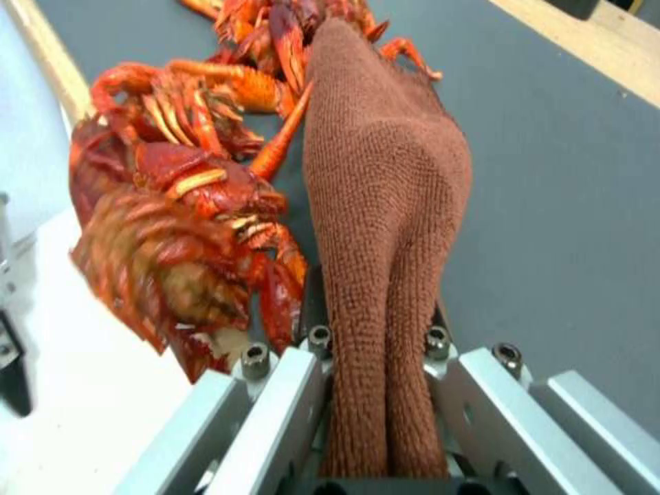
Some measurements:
Distance of the point at 546,150 from the lens? [centimeters] Answer in JSON.

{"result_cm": 22.8}

Distance of the point at 69,42 from the lens? [centimeters] Answer in JSON.

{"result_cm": 17.6}

Distance of the point at 163,52 from the lens? [centimeters] Answer in JSON.

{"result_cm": 19.4}

Distance of the point at 346,148 from the lens? [centimeters] Answer in JSON.

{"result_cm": 12.1}

Distance of the point at 210,81 from the lens? [centimeters] Answer in JSON.

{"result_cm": 16.7}

